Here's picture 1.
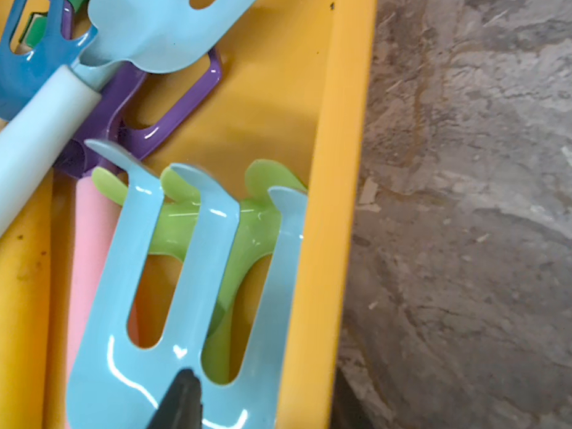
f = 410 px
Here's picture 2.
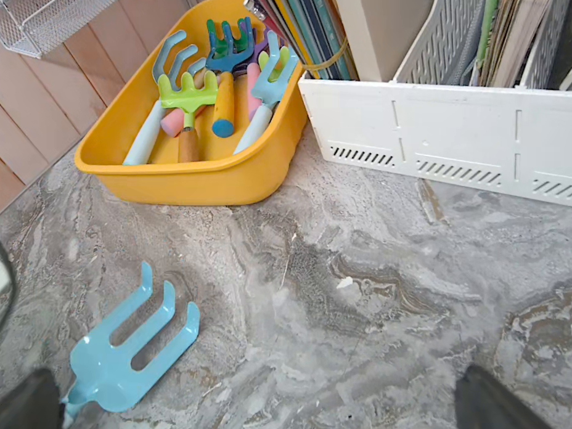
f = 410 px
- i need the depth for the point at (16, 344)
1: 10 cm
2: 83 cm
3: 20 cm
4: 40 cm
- 4
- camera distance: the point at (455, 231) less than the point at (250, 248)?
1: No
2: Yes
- 2
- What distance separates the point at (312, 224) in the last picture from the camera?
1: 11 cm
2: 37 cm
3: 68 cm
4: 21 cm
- 2
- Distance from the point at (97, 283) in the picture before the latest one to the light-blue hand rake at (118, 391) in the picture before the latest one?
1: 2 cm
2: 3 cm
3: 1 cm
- 2
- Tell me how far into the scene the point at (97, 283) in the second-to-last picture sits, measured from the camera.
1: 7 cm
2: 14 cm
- 2
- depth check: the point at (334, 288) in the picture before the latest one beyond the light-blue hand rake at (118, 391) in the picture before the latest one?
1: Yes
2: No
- 2
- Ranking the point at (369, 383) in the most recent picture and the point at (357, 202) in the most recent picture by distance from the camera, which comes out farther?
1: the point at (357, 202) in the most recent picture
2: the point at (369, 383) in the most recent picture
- 1
